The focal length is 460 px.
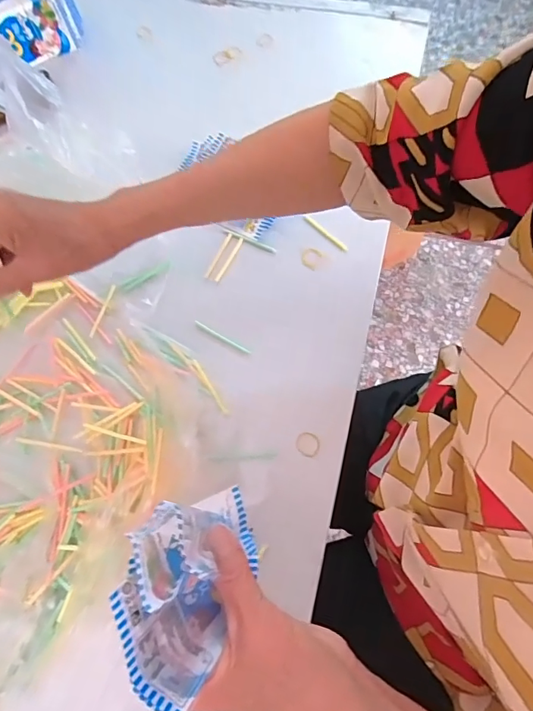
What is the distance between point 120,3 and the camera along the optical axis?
2.001ft

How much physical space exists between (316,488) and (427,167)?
264 mm

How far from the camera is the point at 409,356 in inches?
44.71

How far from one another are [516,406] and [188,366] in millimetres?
286

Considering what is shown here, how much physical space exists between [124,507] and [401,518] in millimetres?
223

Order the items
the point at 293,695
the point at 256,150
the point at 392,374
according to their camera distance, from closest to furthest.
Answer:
1. the point at 293,695
2. the point at 256,150
3. the point at 392,374

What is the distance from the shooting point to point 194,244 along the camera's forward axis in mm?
483

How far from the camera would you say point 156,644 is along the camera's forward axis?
21.9 centimetres

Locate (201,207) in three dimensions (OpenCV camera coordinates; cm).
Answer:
(-5.1, -11.5, 35.3)

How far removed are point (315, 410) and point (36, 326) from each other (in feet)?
0.944

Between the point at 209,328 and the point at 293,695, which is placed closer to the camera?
the point at 293,695

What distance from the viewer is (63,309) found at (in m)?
0.462

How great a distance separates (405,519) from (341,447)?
0.085m

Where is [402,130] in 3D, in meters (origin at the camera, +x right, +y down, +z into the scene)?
(0.087, -0.144, 0.291)

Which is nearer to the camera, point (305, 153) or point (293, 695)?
point (293, 695)

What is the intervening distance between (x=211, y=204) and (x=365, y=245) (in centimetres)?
18.6

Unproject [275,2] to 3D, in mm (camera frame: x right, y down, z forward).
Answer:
(13, -493, 634)

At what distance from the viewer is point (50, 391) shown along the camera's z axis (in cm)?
43.1

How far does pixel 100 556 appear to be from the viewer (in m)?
0.371

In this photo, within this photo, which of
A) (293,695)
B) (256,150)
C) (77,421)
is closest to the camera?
(293,695)

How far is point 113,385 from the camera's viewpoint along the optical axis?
43.0cm

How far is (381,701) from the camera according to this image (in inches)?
9.90

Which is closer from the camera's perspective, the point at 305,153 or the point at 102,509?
the point at 305,153
